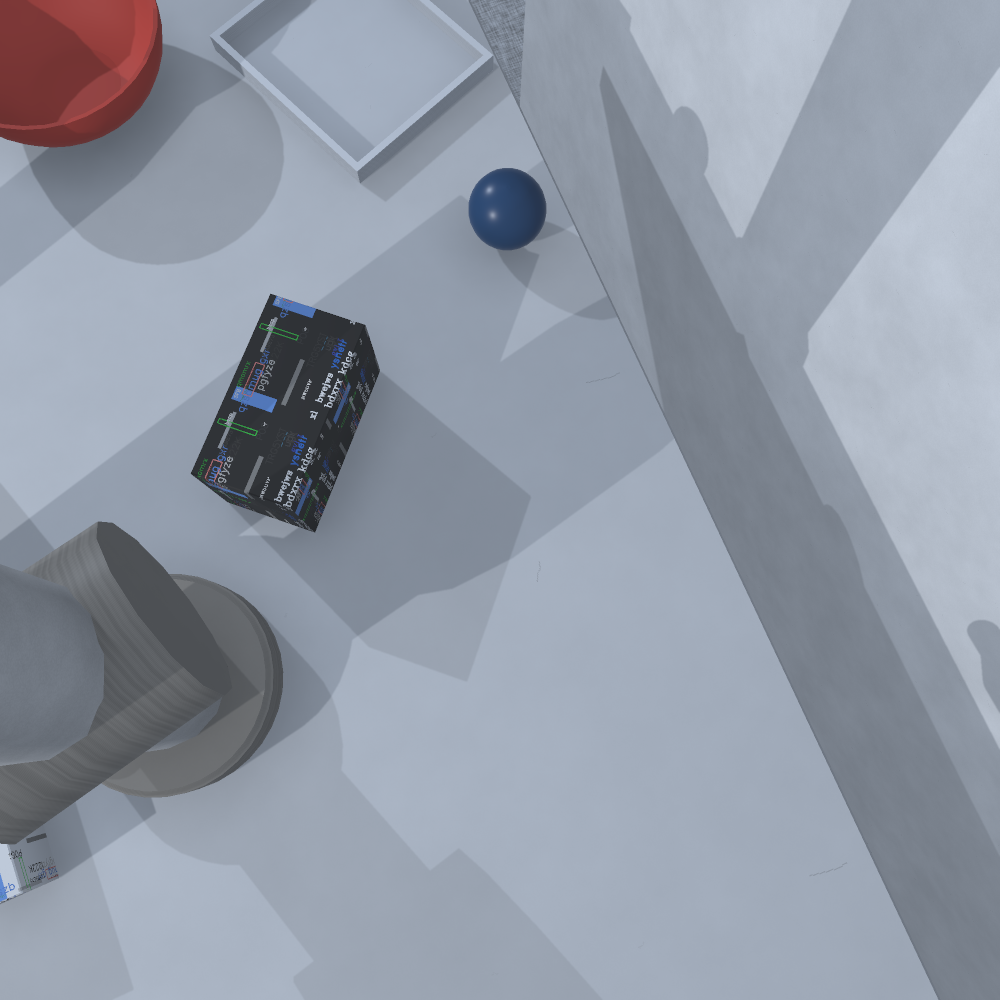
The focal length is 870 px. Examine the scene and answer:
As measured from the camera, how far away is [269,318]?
0.550 metres

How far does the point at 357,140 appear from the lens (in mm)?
667

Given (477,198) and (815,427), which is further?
(815,427)

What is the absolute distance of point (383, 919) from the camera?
54.5 cm

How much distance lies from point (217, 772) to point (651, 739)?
0.277 m

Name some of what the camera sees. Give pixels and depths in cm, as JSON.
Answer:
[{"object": "tray", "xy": [354, 69], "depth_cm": 68.1}, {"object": "ball", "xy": [507, 209], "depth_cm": 60.0}]

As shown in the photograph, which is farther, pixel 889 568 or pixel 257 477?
pixel 889 568

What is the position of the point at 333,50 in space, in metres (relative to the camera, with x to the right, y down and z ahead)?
(-0.132, -0.355, 0.685)

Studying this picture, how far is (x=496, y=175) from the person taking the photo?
60.5cm

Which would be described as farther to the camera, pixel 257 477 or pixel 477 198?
pixel 477 198

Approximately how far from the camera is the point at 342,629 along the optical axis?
585 mm

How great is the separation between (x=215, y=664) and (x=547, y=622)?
0.231m

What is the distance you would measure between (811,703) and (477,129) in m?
0.721

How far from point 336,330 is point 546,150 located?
739mm

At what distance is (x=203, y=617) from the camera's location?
1.808 feet

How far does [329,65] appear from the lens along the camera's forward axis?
682 millimetres

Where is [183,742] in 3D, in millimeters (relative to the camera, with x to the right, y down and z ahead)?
(-195, 149, 534)

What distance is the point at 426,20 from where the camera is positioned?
69.3 cm
